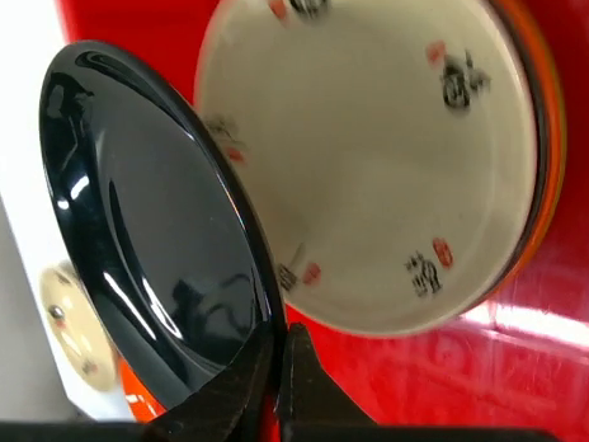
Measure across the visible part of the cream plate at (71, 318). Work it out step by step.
Actual size ≈ 15.0 cm
Opposite edges: (47, 269), (108, 390)
Size in the image = √((108 - 47)² + (390 - 269)²) = 136 px
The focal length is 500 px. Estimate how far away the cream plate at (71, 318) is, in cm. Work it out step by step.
Distance from the camera = focal length × actual size / size in the image = 500 × 15.0 / 136 = 55.1 cm
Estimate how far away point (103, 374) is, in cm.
55.8
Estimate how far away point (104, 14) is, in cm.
22.9
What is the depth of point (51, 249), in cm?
54.6
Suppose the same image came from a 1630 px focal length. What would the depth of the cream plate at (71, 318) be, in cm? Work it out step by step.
Distance from the camera = focal length × actual size / size in the image = 1630 × 15.0 / 136 = 179.8 cm
